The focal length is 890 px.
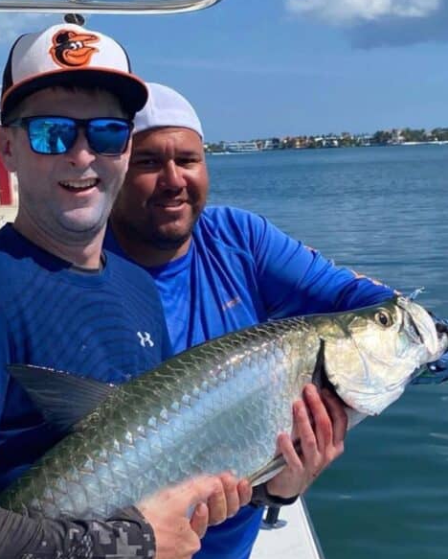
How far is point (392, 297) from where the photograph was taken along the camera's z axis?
2.66 m

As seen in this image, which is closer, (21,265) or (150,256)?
(21,265)

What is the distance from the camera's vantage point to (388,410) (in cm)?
879

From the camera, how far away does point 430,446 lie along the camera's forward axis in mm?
7908

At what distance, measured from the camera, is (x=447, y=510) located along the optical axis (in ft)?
21.6

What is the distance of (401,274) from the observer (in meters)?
17.5

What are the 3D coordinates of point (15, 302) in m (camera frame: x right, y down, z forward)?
(-0.41, 0.05, 1.75)

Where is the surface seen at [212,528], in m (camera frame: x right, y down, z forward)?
(-0.03, 0.76, 2.65)

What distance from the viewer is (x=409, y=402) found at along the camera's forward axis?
919 cm

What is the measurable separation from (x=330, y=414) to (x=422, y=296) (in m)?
12.9

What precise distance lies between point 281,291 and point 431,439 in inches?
211

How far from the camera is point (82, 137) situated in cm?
198

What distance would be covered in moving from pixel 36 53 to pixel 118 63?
182 millimetres

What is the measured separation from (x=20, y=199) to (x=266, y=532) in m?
2.19

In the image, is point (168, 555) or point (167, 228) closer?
point (168, 555)

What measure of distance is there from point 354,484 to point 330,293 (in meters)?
4.27

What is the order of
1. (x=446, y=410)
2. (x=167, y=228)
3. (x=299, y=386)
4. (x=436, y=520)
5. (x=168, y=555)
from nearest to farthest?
(x=168, y=555) < (x=299, y=386) < (x=167, y=228) < (x=436, y=520) < (x=446, y=410)

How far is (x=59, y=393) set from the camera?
1.73m

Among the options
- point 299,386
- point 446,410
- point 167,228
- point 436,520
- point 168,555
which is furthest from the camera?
point 446,410

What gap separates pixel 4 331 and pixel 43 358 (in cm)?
11

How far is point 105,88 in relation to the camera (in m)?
2.03

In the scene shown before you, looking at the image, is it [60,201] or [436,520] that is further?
[436,520]

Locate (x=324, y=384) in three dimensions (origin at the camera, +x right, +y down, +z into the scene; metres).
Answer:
(0.26, 0.28, 2.33)
